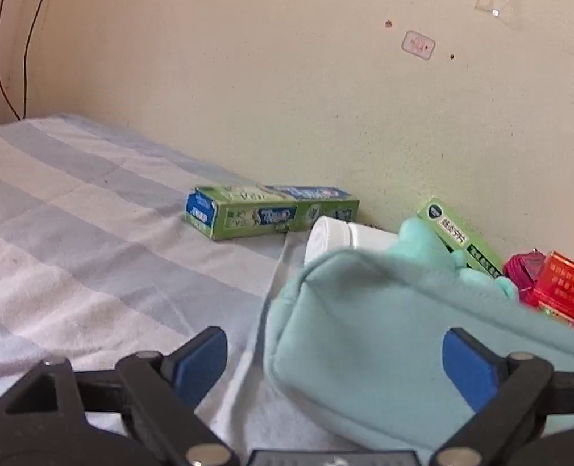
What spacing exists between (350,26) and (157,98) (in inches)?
9.88

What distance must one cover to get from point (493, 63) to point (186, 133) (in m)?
0.370

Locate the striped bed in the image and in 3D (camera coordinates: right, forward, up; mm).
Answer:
(32,239), at (-173, 250, -4)

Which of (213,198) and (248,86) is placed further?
(248,86)

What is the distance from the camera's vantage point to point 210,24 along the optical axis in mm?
453

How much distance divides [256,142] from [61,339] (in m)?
0.354

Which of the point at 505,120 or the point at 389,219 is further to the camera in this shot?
the point at 389,219

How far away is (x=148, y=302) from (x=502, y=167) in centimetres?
39.7

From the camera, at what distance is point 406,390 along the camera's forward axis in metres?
0.146

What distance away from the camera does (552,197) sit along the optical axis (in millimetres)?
429

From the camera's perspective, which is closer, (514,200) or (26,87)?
(514,200)

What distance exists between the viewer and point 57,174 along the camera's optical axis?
1.137ft

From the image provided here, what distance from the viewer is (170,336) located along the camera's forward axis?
0.219 meters

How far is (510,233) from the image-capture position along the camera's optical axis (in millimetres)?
456

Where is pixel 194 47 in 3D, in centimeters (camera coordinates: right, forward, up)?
(-11.5, 46.7, 22.0)

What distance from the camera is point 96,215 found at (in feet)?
1.004

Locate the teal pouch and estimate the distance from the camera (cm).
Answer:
(390, 353), 14.8 cm

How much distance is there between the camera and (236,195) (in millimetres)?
349

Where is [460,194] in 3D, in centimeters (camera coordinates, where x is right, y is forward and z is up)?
(19.8, 45.7, 4.5)
